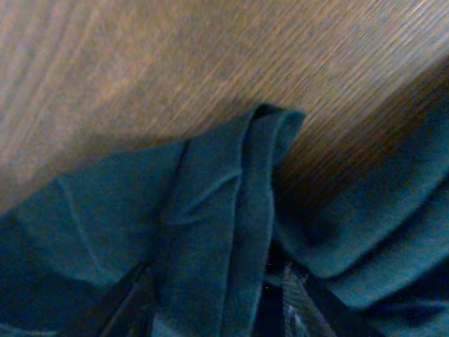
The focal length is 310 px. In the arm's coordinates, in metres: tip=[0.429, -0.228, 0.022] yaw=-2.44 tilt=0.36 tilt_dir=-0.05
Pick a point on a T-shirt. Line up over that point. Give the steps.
T-shirt: pixel (220, 215)
Spot straight below the gripper: (217, 276)
Error right in the picture ≈ -0.002 m
Error up in the picture ≈ 0.018 m
Picture right, in the arm's axes = (cos(yaw), sin(yaw)) = (cos(-2.44), sin(-2.44)) = (-0.764, -0.645)
Picture up, in the arm's axes = (-sin(yaw), cos(yaw)) = (0.645, -0.764)
Move = error right × picture right + error up × picture up = -0.002 × (-0.764, -0.645) + 0.018 × (0.645, -0.764) = (0.013, -0.012) m
Goal = tip + move = (0.429, -0.228) + (0.013, -0.012) = (0.442, -0.240) m
Distance to move = √(0.013² + (-0.012)²) = 0.018 m
Lined up before the move (within 0.02 m)? 0.018 < 0.02, so yes
